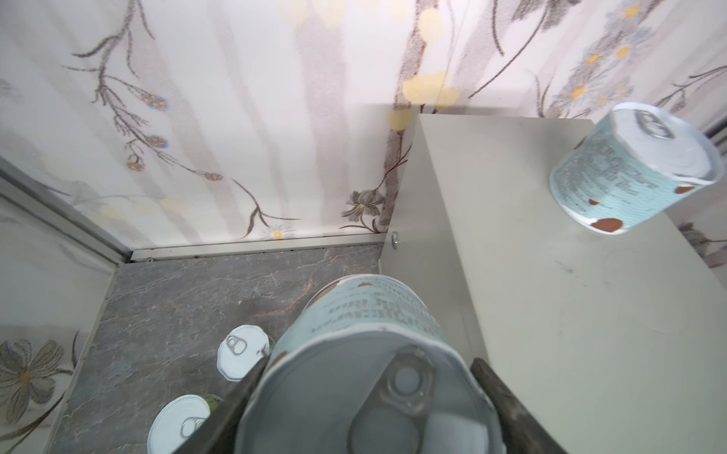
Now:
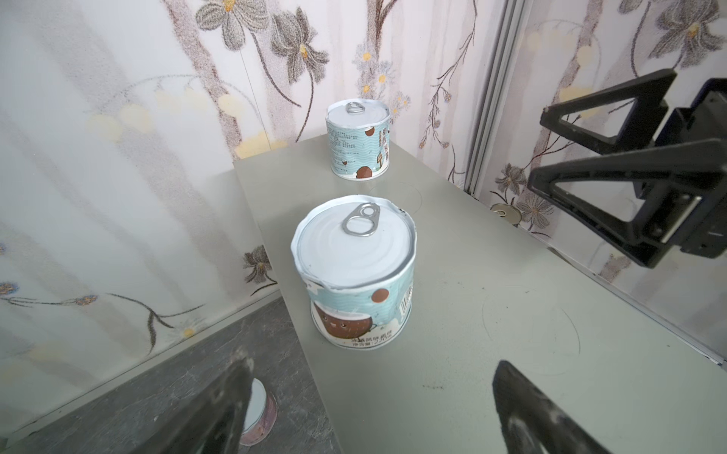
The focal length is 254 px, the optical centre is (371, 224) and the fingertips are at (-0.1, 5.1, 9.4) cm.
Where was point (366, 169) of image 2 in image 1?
[615, 222]
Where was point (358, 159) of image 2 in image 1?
[620, 209]
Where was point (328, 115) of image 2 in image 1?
[615, 122]
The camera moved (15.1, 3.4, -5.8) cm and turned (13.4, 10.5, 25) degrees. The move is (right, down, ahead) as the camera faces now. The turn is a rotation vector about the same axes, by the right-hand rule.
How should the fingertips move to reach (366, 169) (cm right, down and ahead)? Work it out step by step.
In image 1: (615, 222)
Lens distortion: small
Without the rotation = (615, 222) rotated by (-13.4, -10.5, -25) degrees = (528, 197)
Shift in x = 528 - 366 = 162 px
Pixels from centre = 528 - 371 = 157 px
Depth = (focal length × move right - pixels from centre × move ahead) / shift = (254 × 15.1 - 157 × (-5.8)) / 162 = (3835.4 - (-910.6)) / 162 = 4746 / 162 = 29.3 cm
Right of the camera ≈ -0.6 cm
Down from the camera ≈ -5.9 cm
From the fingertips = (right, down, depth) - fingertips = (-0.6, -5.9, 29.3) - (-0.1, 5.1, 9.4) = (-0.5, -11.0, 19.9) cm
Is that point where the fingertips would close? no
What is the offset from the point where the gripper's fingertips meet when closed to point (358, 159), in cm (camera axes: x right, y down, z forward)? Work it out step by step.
In image 1: (620, 209)
Lens distortion: small
Without the rotation = (620, 209) rotated by (-13.4, -10.5, -25) degrees = (525, 186)
Shift in x = 525 - 358 = 167 px
Pixels from centre = 525 - 371 = 154 px
Depth = (focal length × move right - pixels from centre × move ahead) / shift = (254 × 15.1 - 154 × (-5.8)) / 167 = (3835.4 - (-893.2)) / 167 = 4728.6 / 167 = 28.3 cm
Right of the camera ≈ -1.4 cm
Down from the camera ≈ -6.7 cm
From the fingertips = (right, down, depth) - fingertips = (-1.4, -6.7, 28.3) - (-0.1, 5.1, 9.4) = (-1.3, -11.8, 18.9) cm
Is that point where the fingertips would close? no
